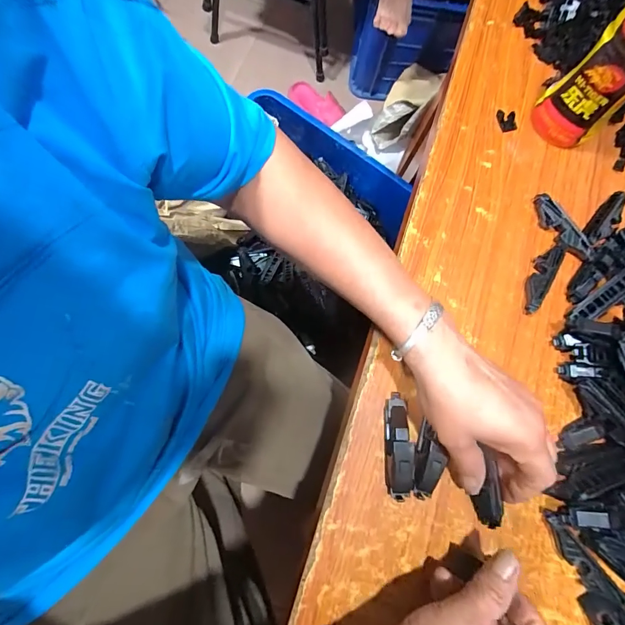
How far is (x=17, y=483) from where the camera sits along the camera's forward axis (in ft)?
0.737

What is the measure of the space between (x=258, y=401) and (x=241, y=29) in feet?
4.041

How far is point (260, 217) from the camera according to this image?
29.9cm

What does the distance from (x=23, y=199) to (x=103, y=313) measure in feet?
0.270

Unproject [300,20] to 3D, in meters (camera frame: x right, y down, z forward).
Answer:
(-0.036, -0.926, 1.129)

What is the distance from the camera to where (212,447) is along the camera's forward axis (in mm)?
413

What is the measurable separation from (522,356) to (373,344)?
144mm

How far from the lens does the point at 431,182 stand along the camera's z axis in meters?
0.391

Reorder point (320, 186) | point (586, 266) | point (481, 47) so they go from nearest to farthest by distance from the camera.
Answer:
point (320, 186) < point (586, 266) < point (481, 47)

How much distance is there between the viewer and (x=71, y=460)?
25.1 cm

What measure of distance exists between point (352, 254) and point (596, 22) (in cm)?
43.5

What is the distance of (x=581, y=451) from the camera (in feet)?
1.109

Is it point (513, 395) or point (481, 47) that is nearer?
point (513, 395)

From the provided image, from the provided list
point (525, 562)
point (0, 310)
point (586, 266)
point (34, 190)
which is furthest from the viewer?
point (586, 266)

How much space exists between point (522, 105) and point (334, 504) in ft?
1.525

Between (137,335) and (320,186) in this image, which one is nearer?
(137,335)

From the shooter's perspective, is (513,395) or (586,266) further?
(586,266)

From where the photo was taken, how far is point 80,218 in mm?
189

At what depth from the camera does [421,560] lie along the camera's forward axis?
0.317 metres

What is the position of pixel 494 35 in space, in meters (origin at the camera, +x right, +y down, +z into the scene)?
(0.223, -0.339, 0.439)

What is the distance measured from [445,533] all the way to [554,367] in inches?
7.04

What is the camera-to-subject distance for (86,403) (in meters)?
0.247

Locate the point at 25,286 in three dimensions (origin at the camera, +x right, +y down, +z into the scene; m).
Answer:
(-0.148, -0.014, 0.194)
